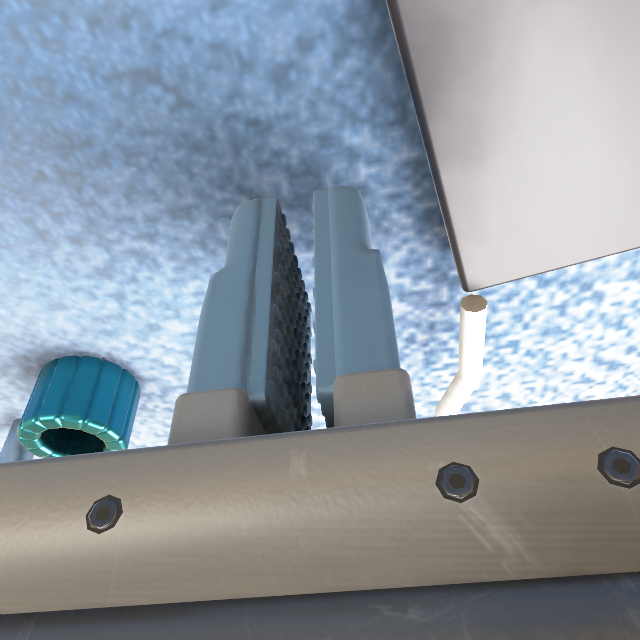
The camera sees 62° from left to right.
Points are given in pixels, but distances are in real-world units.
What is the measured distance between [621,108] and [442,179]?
35mm

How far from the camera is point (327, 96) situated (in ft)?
0.390

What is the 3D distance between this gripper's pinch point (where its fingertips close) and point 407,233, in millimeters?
33

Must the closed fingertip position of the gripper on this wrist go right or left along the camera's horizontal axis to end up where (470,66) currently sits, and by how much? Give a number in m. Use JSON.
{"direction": "right", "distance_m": 0.029}

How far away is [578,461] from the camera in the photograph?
2.37 inches

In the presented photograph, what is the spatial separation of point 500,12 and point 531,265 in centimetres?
6.2

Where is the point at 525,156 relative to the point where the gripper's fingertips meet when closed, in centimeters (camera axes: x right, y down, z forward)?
(4.4, -1.8, -2.0)

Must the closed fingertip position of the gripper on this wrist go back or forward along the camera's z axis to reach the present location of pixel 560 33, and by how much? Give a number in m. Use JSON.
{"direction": "back", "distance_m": 0.038}

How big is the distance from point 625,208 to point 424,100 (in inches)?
2.19

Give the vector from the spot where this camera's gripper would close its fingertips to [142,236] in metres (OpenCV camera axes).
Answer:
(-0.047, -0.007, 0.017)

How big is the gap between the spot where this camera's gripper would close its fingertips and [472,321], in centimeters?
4.6

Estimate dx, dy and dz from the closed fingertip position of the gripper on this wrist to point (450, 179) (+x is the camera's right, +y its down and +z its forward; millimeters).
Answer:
(30, -14, -16)

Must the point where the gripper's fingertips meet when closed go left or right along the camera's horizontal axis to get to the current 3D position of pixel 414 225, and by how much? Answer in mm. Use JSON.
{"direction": "right", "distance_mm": 28}

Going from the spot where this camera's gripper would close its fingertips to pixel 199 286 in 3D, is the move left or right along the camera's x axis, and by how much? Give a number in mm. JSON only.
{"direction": "left", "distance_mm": 35}

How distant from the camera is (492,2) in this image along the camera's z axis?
8.9cm

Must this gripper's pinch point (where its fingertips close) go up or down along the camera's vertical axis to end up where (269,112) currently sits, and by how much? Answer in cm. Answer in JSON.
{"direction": "up", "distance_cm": 3.1}

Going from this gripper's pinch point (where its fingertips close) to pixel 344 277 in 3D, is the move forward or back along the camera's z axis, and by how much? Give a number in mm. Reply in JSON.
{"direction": "back", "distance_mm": 35}

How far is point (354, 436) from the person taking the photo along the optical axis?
0.221 feet

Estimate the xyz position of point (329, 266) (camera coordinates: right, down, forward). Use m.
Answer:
(0.002, -0.010, 0.099)

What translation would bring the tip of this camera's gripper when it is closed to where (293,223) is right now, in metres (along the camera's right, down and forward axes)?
(-0.005, -0.011, 0.015)
